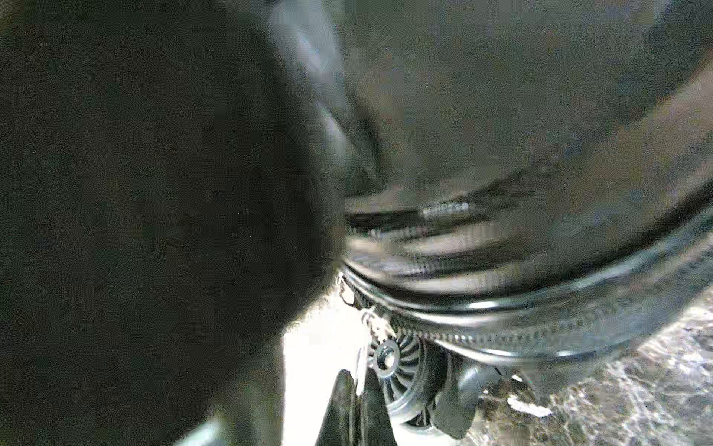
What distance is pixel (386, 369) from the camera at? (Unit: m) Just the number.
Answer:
0.169
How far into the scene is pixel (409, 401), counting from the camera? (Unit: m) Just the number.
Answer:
0.154
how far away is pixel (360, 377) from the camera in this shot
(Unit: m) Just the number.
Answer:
0.183
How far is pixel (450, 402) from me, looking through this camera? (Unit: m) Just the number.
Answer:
0.144
